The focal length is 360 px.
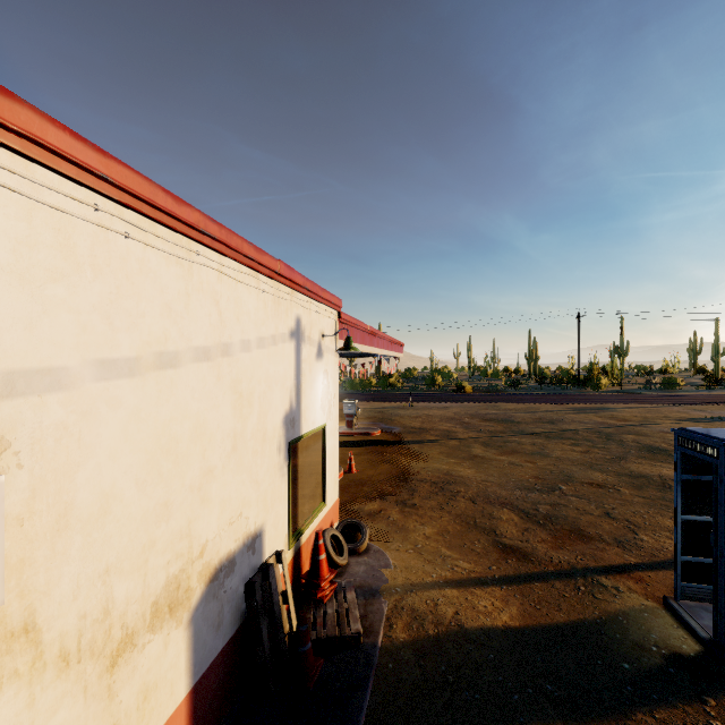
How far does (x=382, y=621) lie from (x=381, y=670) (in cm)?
78

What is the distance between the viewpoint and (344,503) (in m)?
9.59

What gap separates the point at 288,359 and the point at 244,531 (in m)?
2.31

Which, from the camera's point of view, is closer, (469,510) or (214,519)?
(214,519)

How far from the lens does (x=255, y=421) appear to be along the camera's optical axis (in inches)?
172

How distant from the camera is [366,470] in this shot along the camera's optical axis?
40.7 feet

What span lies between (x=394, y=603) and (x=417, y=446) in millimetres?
10472

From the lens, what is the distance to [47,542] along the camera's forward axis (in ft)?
6.76

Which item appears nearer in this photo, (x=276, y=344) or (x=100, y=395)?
(x=100, y=395)

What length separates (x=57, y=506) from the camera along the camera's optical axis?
211cm

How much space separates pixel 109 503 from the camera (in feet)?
8.02

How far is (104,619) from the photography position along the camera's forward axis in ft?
7.91

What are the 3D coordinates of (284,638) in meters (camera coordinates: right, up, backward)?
(-0.96, -3.40, -4.47)

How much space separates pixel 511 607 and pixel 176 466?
210 inches

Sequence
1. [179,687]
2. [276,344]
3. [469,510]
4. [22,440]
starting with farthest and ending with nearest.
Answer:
[469,510] → [276,344] → [179,687] → [22,440]

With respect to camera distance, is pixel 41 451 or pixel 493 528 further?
pixel 493 528

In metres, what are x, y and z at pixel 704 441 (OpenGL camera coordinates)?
(4.50, -1.04, -4.78)

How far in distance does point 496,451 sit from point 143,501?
47.0 feet

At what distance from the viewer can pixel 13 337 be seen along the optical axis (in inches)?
74.7

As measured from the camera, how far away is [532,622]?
5180 millimetres

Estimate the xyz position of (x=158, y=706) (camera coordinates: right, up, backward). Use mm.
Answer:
(-1616, -2717, -2865)

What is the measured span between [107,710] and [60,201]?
330cm

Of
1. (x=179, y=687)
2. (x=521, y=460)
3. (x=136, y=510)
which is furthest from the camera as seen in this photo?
(x=521, y=460)
